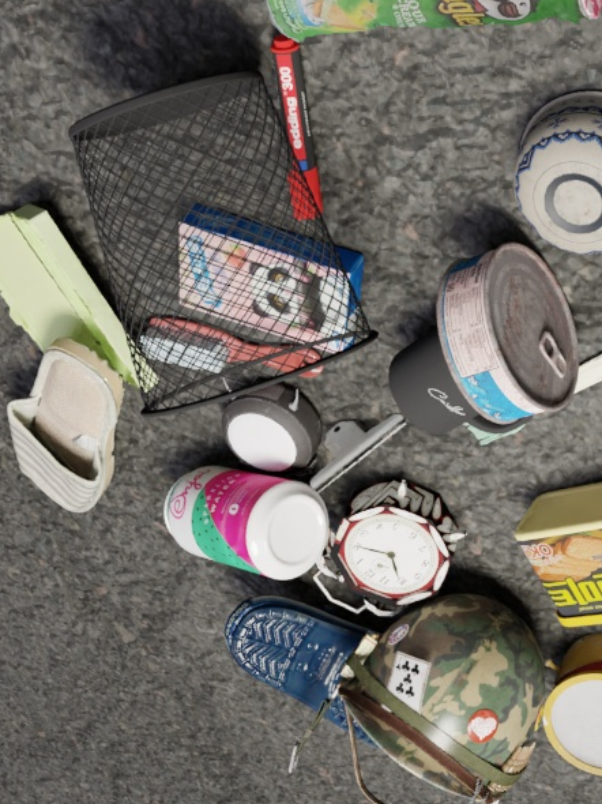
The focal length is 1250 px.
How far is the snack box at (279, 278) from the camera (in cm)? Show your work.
Edges: (179, 253), (357, 306)
Real size ≈ 15.5 cm
Size in the image = √((357 − 179)² + (306 − 253)²) = 186 px
Distance from the camera = focal length × real size ÷ size in the image = 1250 × 15.5 ÷ 186 = 104.2 cm
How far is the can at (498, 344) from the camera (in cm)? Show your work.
Edges: (506, 243), (506, 423)
Real size ≈ 13.5 cm
Size in the image = 423 − 243 = 180 px
Distance from the camera = focal length × real size ÷ size in the image = 1250 × 13.5 ÷ 180 = 93.8 cm
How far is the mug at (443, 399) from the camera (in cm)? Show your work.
Edges: (412, 342), (504, 433)
Real size ≈ 10.5 cm
Size in the image = √((504 − 412)² + (433 − 342)²) = 129 px
Distance from the camera = focal length × real size ÷ size in the image = 1250 × 10.5 ÷ 129 = 101.7 cm
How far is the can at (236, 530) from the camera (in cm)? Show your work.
Edges: (166, 496), (327, 544)
Real size ≈ 15.6 cm
Size in the image = √((327 − 166)² + (544 − 496)²) = 168 px
Distance from the camera = focal length × real size ÷ size in the image = 1250 × 15.6 ÷ 168 = 116.1 cm
